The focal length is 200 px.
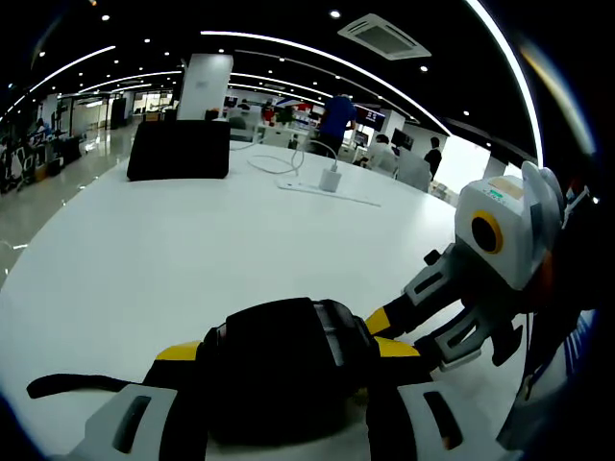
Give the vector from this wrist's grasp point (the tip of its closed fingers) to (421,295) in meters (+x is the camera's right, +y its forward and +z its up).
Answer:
(0.093, 0.017, 0.018)

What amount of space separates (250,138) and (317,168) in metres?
2.515

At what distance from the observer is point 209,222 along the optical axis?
0.843ft

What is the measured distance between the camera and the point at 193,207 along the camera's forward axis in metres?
0.276

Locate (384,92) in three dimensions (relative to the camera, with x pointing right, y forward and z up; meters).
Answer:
(2.373, 3.940, 4.007)

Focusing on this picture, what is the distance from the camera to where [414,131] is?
517.4 cm

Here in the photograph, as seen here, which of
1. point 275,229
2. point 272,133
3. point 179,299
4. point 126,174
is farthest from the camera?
point 272,133

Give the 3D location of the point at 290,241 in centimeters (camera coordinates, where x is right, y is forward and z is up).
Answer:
(-0.7, 26.8, 0.2)

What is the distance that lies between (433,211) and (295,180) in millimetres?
674

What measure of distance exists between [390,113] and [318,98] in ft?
7.592

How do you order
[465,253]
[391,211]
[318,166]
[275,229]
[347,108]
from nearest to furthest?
[465,253], [275,229], [391,211], [318,166], [347,108]

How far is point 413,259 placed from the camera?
0.321m

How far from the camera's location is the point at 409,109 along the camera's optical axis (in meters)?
4.309

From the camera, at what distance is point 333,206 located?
0.414 m

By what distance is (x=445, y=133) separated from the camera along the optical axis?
4.284 m

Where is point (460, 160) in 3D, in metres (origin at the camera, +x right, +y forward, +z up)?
(4.617, 3.949, 2.304)

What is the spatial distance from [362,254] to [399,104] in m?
6.229

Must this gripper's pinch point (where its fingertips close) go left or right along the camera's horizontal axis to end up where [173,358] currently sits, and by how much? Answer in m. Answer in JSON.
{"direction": "left", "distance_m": 0.058}

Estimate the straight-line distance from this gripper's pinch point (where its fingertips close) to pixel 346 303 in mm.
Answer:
99

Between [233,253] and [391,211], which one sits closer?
[233,253]

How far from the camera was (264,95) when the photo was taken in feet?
16.549

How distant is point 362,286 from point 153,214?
0.973 feet

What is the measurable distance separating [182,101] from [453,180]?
7.330 metres

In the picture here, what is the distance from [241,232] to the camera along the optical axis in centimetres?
25.7

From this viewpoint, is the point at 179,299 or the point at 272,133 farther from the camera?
the point at 272,133

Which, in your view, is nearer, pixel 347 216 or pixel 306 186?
pixel 347 216

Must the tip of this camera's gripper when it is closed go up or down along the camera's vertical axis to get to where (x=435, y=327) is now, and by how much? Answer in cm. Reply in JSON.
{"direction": "down", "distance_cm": 4.6}
